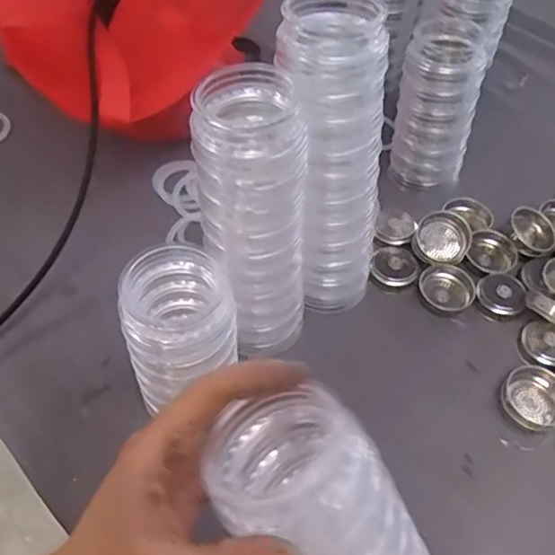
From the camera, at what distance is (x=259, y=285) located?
1.312ft

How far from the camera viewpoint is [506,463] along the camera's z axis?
0.409 meters

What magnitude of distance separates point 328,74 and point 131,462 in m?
0.246

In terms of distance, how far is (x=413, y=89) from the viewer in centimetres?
52.7

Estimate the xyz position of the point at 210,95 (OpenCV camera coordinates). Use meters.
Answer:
(-0.038, -0.103, 0.332)

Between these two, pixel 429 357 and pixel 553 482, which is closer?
pixel 553 482

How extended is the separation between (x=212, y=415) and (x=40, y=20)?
1.229 feet

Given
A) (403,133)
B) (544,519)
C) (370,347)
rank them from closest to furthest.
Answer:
(544,519) → (370,347) → (403,133)

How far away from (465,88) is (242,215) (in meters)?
0.266

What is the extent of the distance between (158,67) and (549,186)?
411mm

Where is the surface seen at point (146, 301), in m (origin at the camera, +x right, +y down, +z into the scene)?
(-0.081, 0.015, 0.362)

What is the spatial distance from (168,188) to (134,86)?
0.104 metres

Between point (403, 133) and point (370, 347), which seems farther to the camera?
point (403, 133)

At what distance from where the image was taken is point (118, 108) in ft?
1.596

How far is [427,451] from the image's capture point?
413 millimetres

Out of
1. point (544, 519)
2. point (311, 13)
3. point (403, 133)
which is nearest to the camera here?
point (311, 13)

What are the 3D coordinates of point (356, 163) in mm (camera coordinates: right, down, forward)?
(53, -76, 392)

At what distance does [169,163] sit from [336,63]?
276mm

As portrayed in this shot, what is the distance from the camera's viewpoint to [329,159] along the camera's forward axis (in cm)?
38.9

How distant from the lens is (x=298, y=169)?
33.7cm

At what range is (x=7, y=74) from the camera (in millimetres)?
671

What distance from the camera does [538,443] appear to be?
416 millimetres

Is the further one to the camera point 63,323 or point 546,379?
point 63,323
